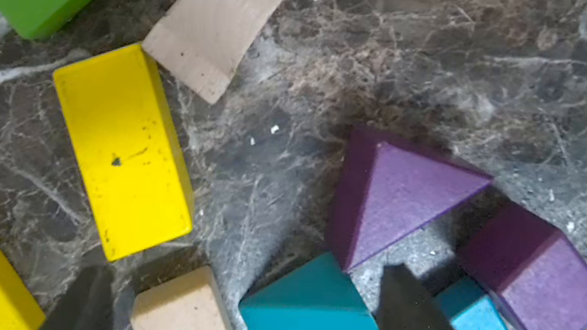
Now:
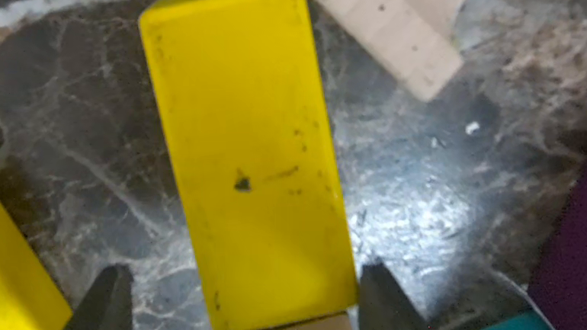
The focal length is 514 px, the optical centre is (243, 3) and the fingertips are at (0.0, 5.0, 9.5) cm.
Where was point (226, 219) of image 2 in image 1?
[108, 184]
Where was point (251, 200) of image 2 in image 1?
[121, 170]
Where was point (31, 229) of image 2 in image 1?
out of view
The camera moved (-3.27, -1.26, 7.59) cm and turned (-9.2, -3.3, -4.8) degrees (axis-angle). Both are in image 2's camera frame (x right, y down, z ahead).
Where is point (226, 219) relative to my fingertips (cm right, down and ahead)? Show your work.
In image 1: (108, 184)
Lens distortion: small
Corrected for the turn = (108, 184) rotated by (9.2, 3.3, 4.8) degrees = (133, 84)
Disparity in y = 84 - 219 = -135 px
Pixels from centre = 84 - 3 = 81 px
Depth = (focal length × move down - pixels from centre × move ahead) / disparity = (514 × (-1.26) - 81 × 7.59) / (-135) = (-647.64 - 614.79) / (-135) = -1262.43 / (-135) = 9.4 cm
Right of the camera ≈ -0.3 cm
Down from the camera ≈ 3.7 cm
From the fingertips = (right, down, depth) - fingertips = (-0.3, 3.7, 9.4) - (0.0, 5.0, 9.5) = (-0.3, -1.3, -0.1) cm
Would the fingertips close on that exact spot? maybe
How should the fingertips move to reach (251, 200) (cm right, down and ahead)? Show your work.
In image 1: (121, 170)
Lens distortion: small
Corrected for the turn = (121, 170) rotated by (9.2, 3.3, 4.8) degrees = (146, 72)
Disparity in y = 72 - 200 = -128 px
Pixels from centre = 72 - 3 = 69 px
Depth = (focal length × move down - pixels from centre × move ahead) / disparity = (514 × (-1.26) - 69 × 7.59) / (-128) = (-647.64 - 523.71) / (-128) = -1171.35 / (-128) = 9.2 cm
Right of the camera ≈ 0.1 cm
Down from the camera ≈ 3.3 cm
From the fingertips = (right, down, depth) - fingertips = (0.1, 3.3, 9.2) - (0.0, 5.0, 9.5) = (0.1, -1.7, -0.3) cm
Would the fingertips close on that exact spot? maybe
